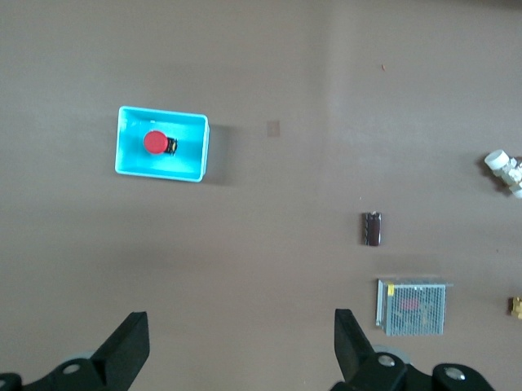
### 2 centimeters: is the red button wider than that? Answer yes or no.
yes

